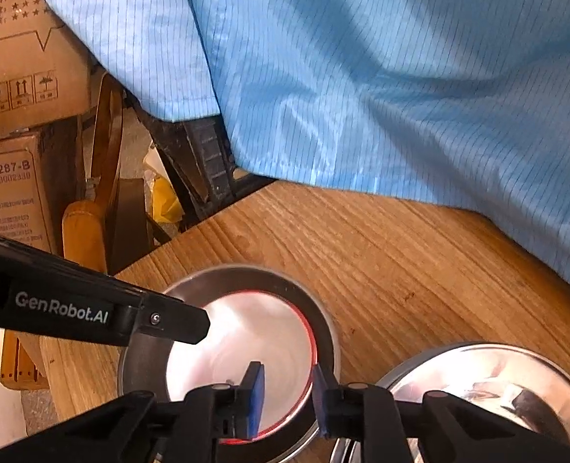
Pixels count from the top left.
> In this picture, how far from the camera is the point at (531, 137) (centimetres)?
About 23.1 centimetres.
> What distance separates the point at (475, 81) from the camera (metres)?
About 0.249 metres.
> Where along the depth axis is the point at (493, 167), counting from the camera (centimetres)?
About 23.0 centimetres.
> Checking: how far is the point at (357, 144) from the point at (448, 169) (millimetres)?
About 88 millimetres.
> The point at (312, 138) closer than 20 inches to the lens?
Yes.
